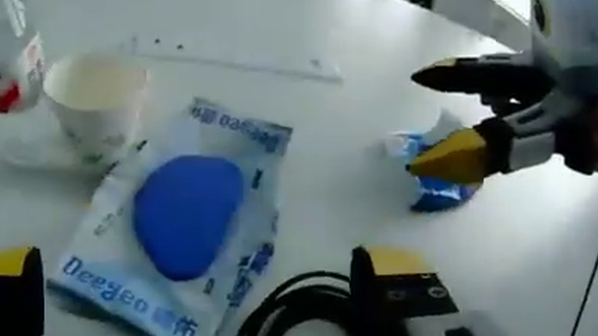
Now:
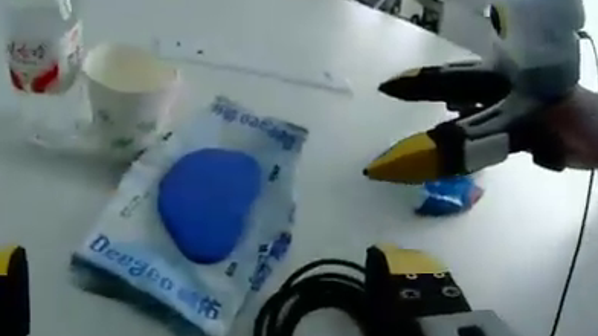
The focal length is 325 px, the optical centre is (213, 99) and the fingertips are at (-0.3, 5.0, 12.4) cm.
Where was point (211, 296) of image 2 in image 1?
[188, 316]
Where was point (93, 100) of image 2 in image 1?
[60, 115]
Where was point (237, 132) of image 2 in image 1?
[216, 135]
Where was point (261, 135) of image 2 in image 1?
[242, 137]
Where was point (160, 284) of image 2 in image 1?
[135, 307]
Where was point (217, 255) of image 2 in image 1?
[195, 271]
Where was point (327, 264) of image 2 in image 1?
[313, 277]
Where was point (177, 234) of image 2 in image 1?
[153, 251]
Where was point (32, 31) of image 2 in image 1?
out of view
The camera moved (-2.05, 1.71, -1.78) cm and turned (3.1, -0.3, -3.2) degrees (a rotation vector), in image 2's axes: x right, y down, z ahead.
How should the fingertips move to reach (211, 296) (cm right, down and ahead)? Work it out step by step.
In image 1: (188, 316)
Lens distortion: too large to triangulate
Depth by eye ~ 17.9 cm
Right of the camera ~ -0.1 cm
Down from the camera ~ 12.4 cm
Offset = (right, down, depth) - fingertips = (-0.1, 12.4, 17.9) - (-0.3, 5.0, 12.4) = (0.2, 7.4, 5.5) cm
Would the fingertips close on that exact spot? no
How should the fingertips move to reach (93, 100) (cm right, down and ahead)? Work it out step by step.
In image 1: (60, 115)
Lens distortion: too large to triangulate
Depth by eye ~ 22.6 cm
Right of the camera ~ -8.7 cm
Down from the camera ~ 0.0 cm
Offset = (right, down, depth) - fingertips = (-8.7, 0.0, 22.6) - (-0.3, 5.0, 12.4) = (-8.4, -5.0, 10.2) cm
Would the fingertips close on that exact spot? no
